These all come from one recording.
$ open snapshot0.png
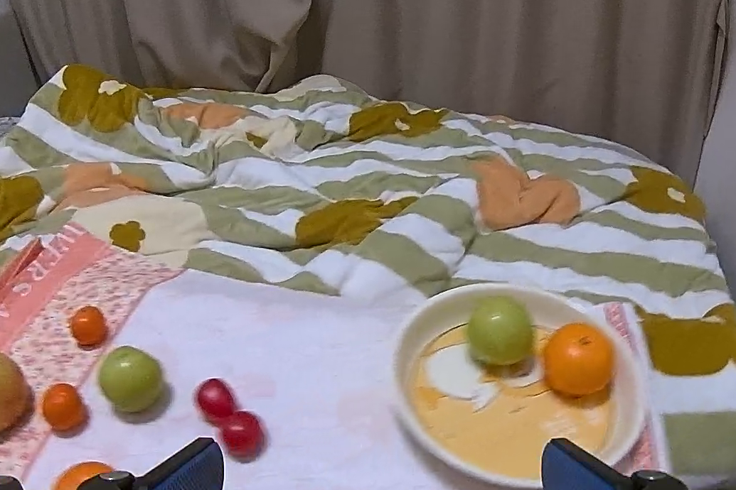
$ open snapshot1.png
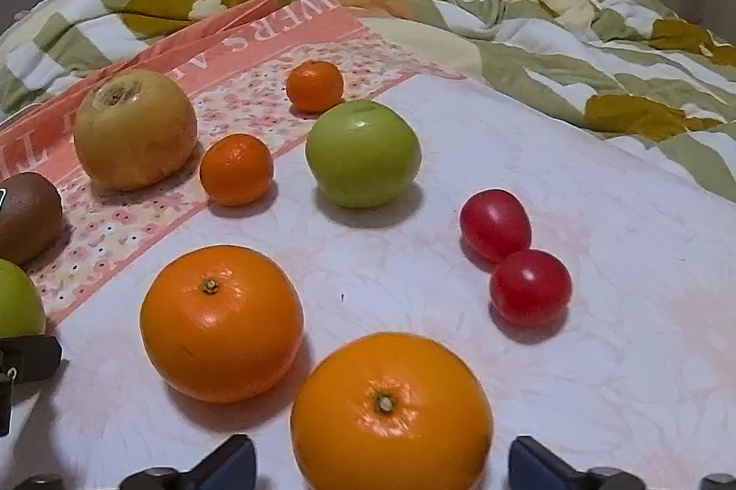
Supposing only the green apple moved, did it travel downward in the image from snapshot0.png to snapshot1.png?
No.
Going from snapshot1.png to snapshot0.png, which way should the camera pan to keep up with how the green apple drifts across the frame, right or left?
Right.
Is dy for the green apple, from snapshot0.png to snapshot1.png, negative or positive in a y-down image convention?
Negative.
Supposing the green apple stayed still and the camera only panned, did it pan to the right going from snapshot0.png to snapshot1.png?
Yes.
